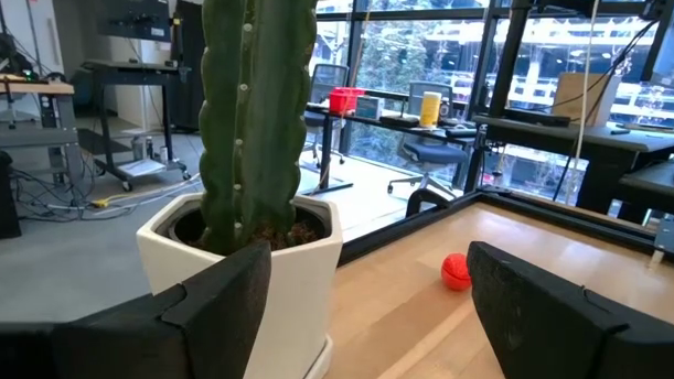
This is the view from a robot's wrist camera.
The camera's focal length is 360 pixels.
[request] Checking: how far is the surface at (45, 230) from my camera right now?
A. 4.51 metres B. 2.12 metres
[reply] B
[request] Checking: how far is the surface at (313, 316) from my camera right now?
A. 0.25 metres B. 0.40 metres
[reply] A
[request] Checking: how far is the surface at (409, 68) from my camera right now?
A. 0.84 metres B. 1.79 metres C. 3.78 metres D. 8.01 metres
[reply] C
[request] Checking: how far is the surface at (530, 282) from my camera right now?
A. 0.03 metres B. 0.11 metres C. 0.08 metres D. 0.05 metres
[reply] C
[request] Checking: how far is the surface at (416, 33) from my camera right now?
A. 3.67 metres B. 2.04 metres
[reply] A
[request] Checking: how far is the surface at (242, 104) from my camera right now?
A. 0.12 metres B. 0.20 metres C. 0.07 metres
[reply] B
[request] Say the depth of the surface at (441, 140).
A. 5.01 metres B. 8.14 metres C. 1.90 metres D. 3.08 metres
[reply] C
